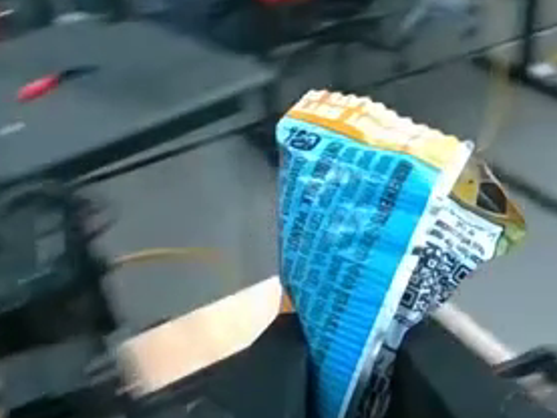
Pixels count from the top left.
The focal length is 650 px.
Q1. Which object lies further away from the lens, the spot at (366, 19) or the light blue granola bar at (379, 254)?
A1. spot at (366, 19)

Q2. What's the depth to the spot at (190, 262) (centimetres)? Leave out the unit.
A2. 231.7

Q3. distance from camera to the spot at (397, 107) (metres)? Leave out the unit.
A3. 3.189

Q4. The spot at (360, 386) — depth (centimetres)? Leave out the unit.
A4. 9.0

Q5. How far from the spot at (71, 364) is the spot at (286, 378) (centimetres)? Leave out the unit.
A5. 31.2

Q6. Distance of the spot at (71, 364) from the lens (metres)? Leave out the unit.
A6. 0.359

